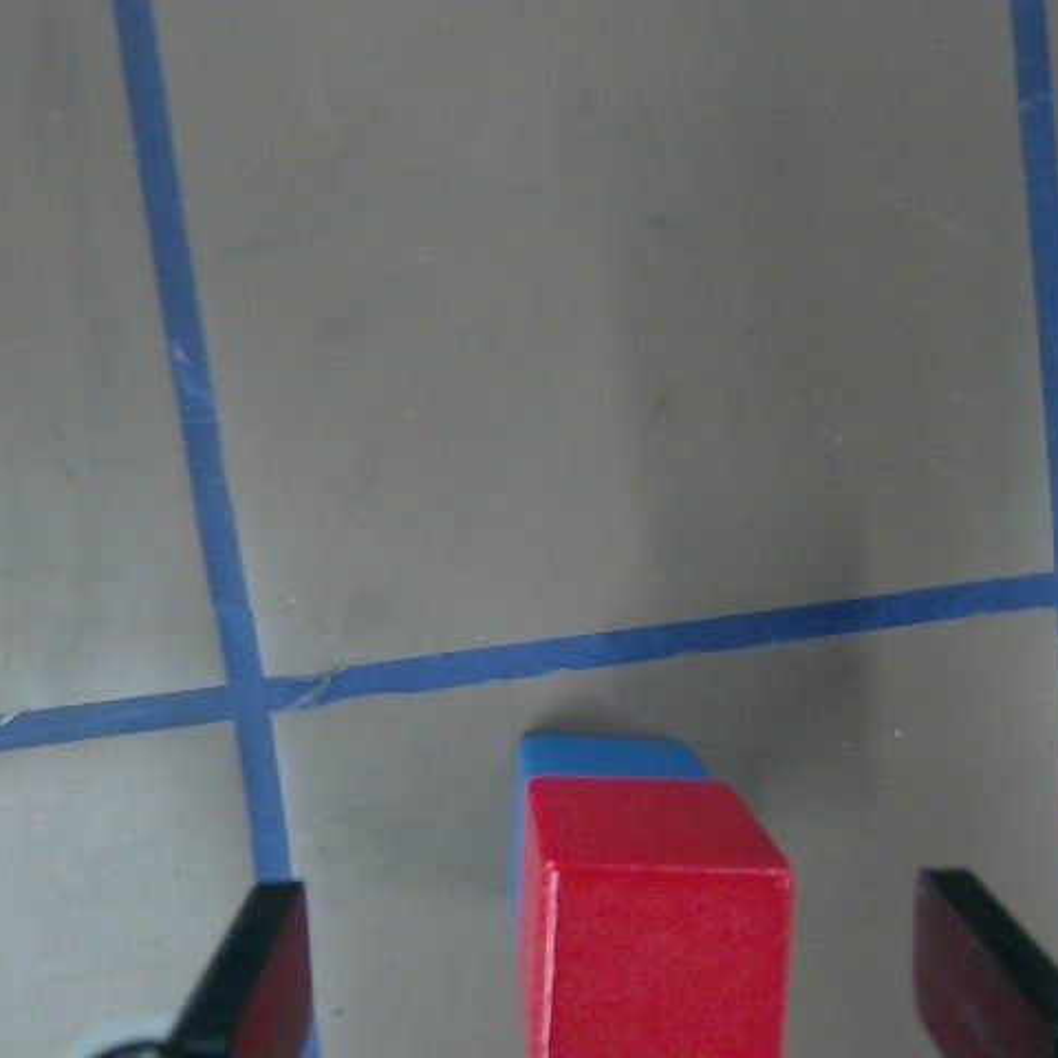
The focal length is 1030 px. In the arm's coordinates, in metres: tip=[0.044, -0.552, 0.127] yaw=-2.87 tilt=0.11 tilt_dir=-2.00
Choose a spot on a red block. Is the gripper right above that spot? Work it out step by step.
Red block: at (653, 913)
Going straight down, the gripper lands at: (542, 723)
Gap right in the image ≈ 0.014 m
Gap up in the image ≈ -0.017 m
Image right, in the arm's axes = (cos(yaw), sin(yaw)) = (cos(-2.87), sin(-2.87)) = (-0.963, -0.268)
Image up, in the arm's axes = (-sin(yaw), cos(yaw)) = (0.268, -0.963)
Move = gap right × image right + gap up × image up = 0.014 × (-0.963, -0.268) + (-0.017) × (0.268, -0.963) = (-0.018, 0.013) m
Goal = tip + move = (0.044, -0.552) + (-0.018, 0.013) = (0.026, -0.539) m
Length of the move = √((-0.018)² + 0.013²) = 0.022 m
Lined up (within 0.02 m)? 0.022 ≥ 0.02, so no
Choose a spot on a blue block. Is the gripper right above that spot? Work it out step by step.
Blue block: at (602, 759)
Going straight down, the gripper lands at: (542, 723)
Gap right in the image ≈ 0.015 m
Gap up in the image ≈ -0.006 m
Image right, in the arm's axes = (cos(yaw), sin(yaw)) = (cos(-2.87), sin(-2.87)) = (-0.963, -0.268)
Image up, in the arm's axes = (-sin(yaw), cos(yaw)) = (0.268, -0.963)
Move = gap right × image right + gap up × image up = 0.015 × (-0.963, -0.268) + (-0.006) × (0.268, -0.963) = (-0.016, 0.002) m
Goal = tip + move = (0.044, -0.552) + (-0.016, 0.002) = (0.028, -0.550) m
Length of the move = √((-0.016)² + 0.002²) = 0.016 m
Lined up (within 0.02 m)? 0.016 < 0.02, so yes
